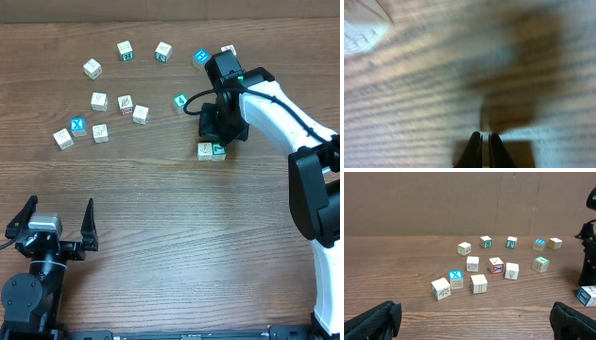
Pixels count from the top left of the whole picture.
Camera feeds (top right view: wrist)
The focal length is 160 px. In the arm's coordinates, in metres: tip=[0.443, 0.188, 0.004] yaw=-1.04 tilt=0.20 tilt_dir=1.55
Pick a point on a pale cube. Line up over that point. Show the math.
Pale cube: at (353, 22)
Going straight down, the gripper lands at: (492, 132)
Gap right in the picture ~ -0.061 m
Gap up in the picture ~ 0.065 m
Picture right, in the arm's axes = (cos(yaw), sin(yaw)) = (cos(-1.04), sin(-1.04)) = (0.506, -0.862)
Picture up, in the arm's axes = (-sin(yaw), cos(yaw)) = (0.862, 0.506)
Move = gap right * picture right + gap up * picture up = -0.061 * (0.506, -0.862) + 0.065 * (0.862, 0.506) = (0.025, 0.085) m
New position = tip + move = (0.443, 0.188) + (0.025, 0.085) = (0.468, 0.273) m
Distance to move = sqrt(0.025**2 + 0.085**2) = 0.089 m
Already lined up (within 0.02 m)? 0.089 >= 0.02, so no
